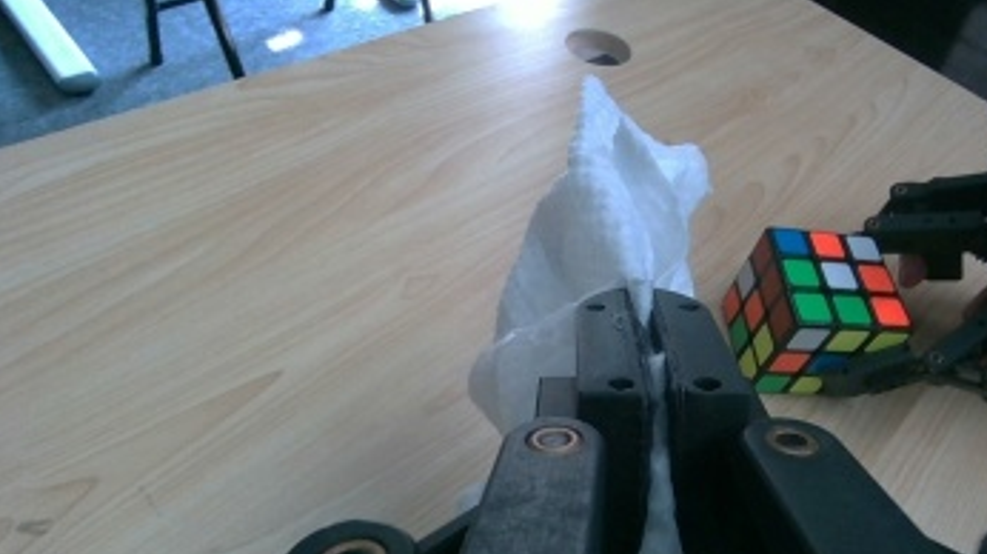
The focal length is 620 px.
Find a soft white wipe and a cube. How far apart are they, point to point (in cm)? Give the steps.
Soft white wipe: at (606, 238), depth ≈ 11.0 cm
Cube: at (811, 304), depth ≈ 25.9 cm
Gap in the image plane ≈ 9.3 cm
Depth gap = 25.9 - 11.0 = 14.9 cm
Distance = √(gap in the image plane² + depth gap²) = √(9.3² + 14.9²) = 17.6 cm
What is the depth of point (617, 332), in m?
0.091
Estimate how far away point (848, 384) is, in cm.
28.3
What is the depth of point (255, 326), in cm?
27.2
